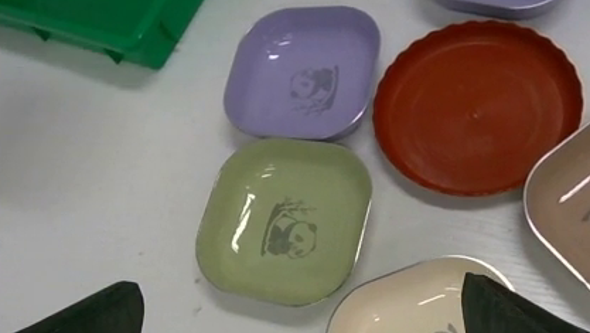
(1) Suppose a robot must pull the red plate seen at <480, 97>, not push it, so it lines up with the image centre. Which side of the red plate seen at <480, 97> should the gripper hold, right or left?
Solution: Left.
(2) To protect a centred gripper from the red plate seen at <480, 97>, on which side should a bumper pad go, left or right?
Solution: Right.
